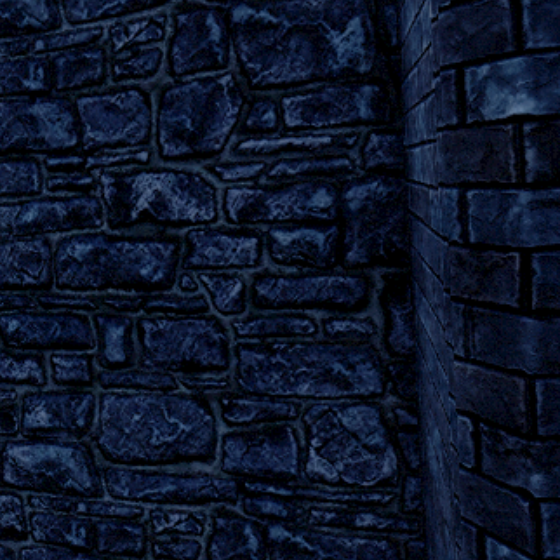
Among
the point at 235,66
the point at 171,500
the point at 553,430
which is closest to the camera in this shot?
the point at 553,430

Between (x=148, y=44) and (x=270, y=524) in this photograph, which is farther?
(x=270, y=524)

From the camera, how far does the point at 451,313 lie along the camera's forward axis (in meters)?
2.10

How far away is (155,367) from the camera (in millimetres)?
3995

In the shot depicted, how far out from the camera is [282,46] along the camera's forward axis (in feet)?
11.3

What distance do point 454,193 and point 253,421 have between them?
2528 mm

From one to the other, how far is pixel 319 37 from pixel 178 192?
52.8 inches

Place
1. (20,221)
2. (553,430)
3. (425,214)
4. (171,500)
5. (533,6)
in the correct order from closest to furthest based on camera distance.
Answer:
(533,6), (553,430), (425,214), (20,221), (171,500)

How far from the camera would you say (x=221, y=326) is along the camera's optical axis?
3875mm

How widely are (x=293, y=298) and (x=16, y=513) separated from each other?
2867mm

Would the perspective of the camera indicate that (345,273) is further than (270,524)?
No

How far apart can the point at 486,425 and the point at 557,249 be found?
23.9 inches

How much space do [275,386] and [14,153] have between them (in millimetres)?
2521

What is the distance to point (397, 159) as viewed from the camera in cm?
353

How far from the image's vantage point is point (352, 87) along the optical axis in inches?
136

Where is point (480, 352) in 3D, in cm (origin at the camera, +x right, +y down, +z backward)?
(61, 21, -196)

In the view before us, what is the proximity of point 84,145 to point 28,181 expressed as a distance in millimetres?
538

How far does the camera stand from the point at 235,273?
379 cm

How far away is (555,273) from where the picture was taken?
5.90 feet

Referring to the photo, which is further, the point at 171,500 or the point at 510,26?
the point at 171,500

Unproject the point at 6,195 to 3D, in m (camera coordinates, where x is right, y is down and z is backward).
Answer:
(-2.08, -0.63, -3.87)

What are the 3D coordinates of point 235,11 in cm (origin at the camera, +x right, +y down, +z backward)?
(-29, -175, -343)

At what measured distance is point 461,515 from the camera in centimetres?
216
